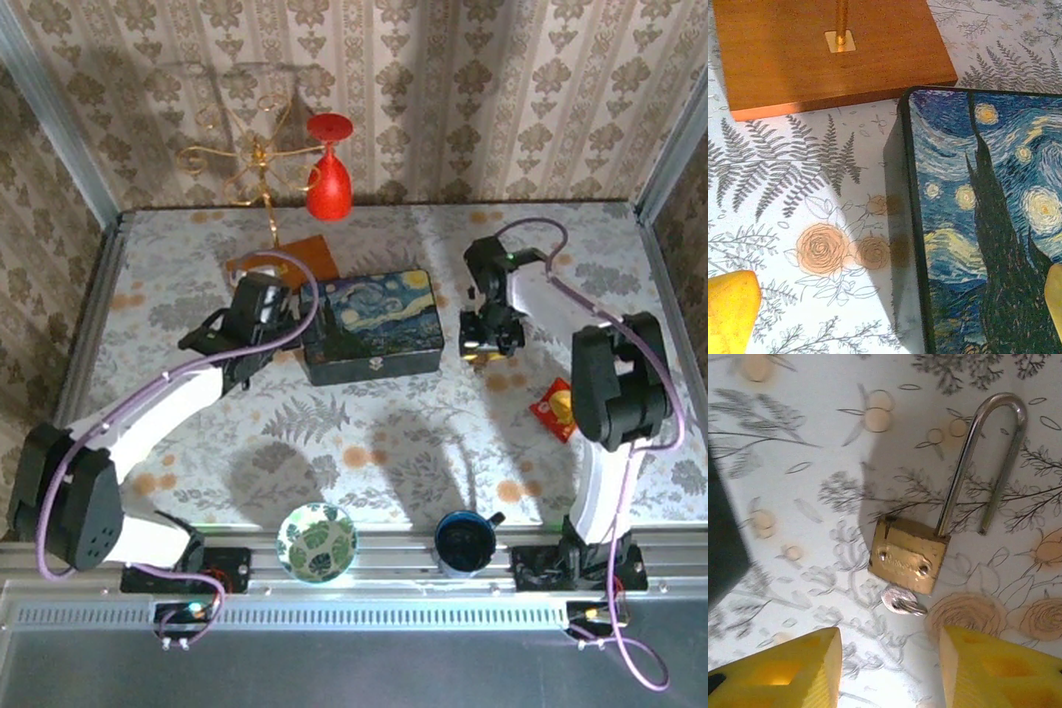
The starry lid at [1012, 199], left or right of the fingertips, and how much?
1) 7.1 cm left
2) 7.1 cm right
2
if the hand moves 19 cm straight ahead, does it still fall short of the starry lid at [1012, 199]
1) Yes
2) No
2
